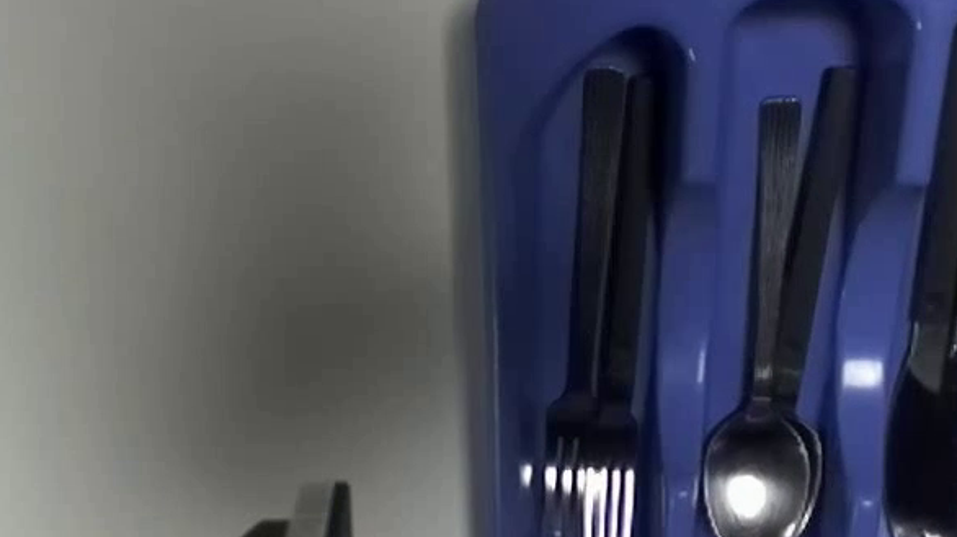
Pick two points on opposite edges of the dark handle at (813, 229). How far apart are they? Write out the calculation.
Real span ≈ 12.7 cm
Opposite edges: (778, 401), (847, 67)
Span in the image = sqrt((847 - 778)^2 + (401 - 67)^2) = 341 px
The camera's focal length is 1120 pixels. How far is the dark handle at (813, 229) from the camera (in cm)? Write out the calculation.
Depth = focal length * real span / span in the image = 1120 * 12.7 / 341 = 41.7 cm
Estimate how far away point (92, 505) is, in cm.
52.9
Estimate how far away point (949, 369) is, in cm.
42.7
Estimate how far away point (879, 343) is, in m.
0.426
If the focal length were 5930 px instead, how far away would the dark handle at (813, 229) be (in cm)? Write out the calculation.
Depth = focal length * real span / span in the image = 5930 * 12.7 / 341 = 220.9 cm
